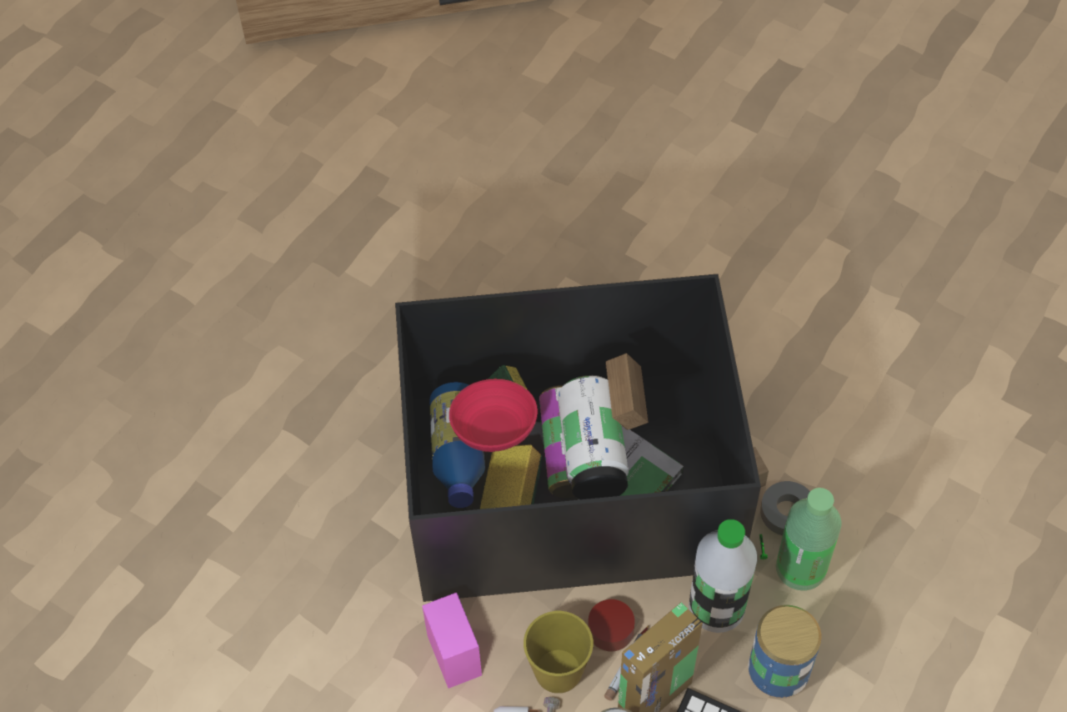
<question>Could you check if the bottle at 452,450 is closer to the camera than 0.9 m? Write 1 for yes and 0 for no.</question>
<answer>0</answer>
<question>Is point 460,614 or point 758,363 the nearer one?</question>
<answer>Point 460,614.</answer>
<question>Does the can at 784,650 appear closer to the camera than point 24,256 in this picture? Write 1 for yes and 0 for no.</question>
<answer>1</answer>
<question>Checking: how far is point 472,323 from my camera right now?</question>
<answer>Around 2.00 m.</answer>
